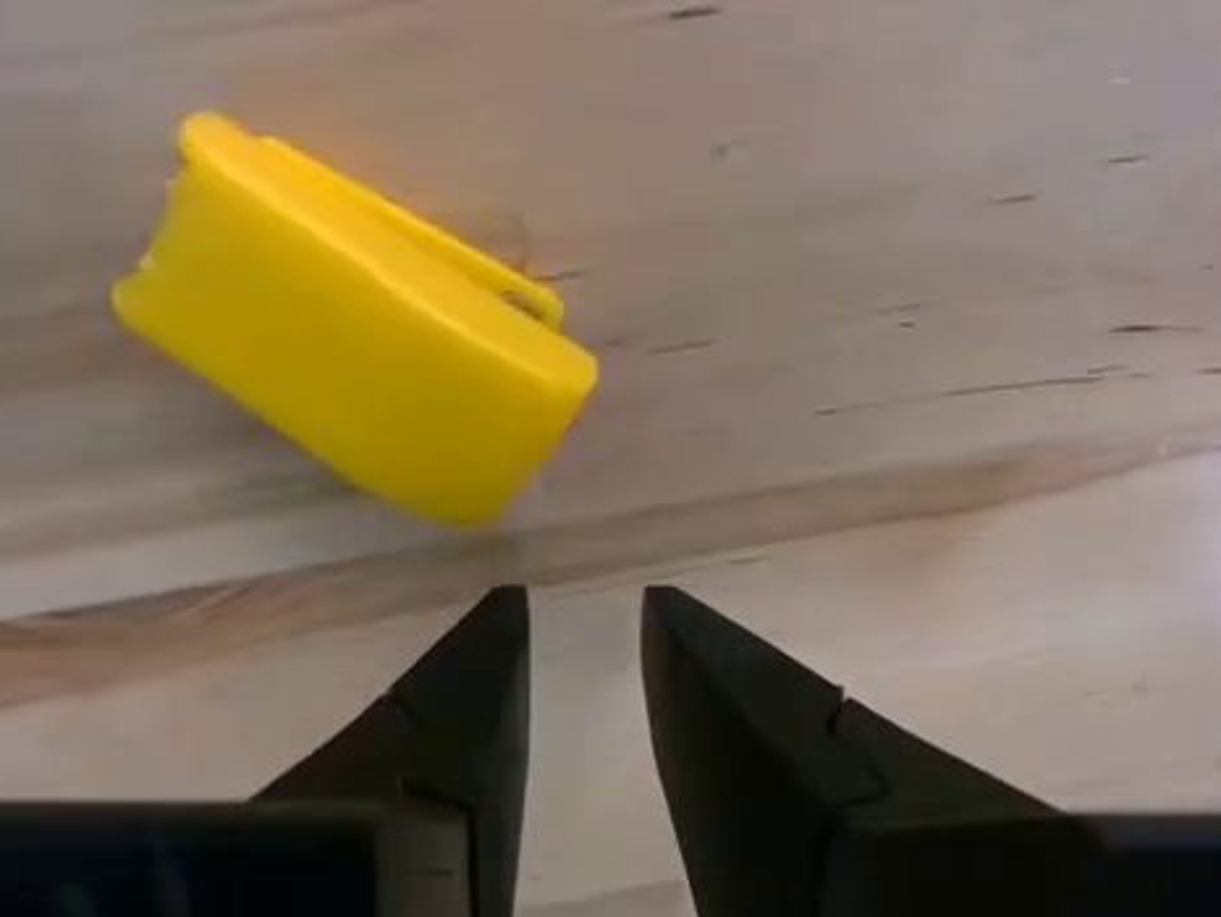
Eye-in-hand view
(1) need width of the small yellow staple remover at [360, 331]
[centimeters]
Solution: roughly 2.4 cm
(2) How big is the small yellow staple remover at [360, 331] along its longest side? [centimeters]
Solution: roughly 3.6 cm
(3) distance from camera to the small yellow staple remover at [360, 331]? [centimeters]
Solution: roughly 6.7 cm
